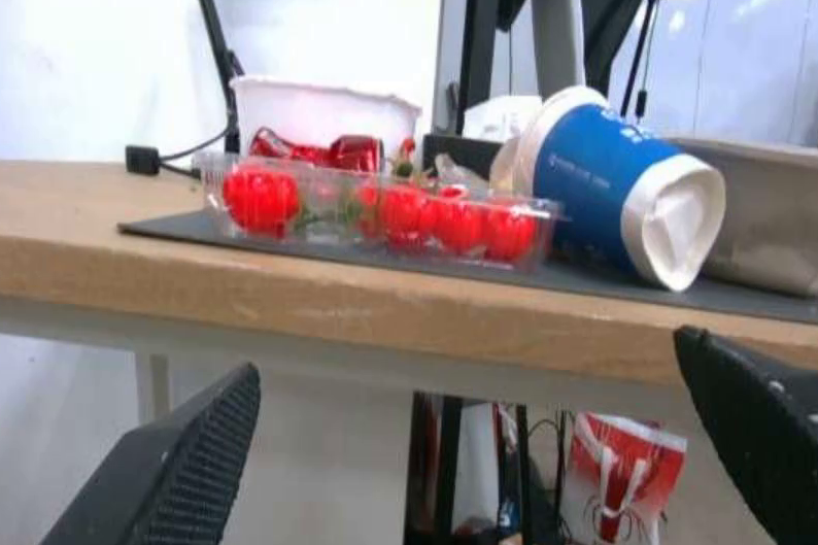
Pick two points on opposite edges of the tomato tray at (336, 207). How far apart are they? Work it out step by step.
Real span ≈ 17.6 cm
Edge pixels: (204, 191), (551, 235)
Apparent span = √((551 − 204)² + (235 − 191)²) = 350 px
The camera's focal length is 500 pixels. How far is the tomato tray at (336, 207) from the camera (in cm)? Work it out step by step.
Distance from the camera = focal length × real span / apparent span = 500 × 17.6 / 350 = 25.1 cm
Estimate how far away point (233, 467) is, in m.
0.103
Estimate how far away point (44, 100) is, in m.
0.832
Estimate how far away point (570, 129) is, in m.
0.310
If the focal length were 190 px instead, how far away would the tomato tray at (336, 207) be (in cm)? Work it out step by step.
Distance from the camera = focal length × real span / apparent span = 190 × 17.6 / 350 = 9.6 cm
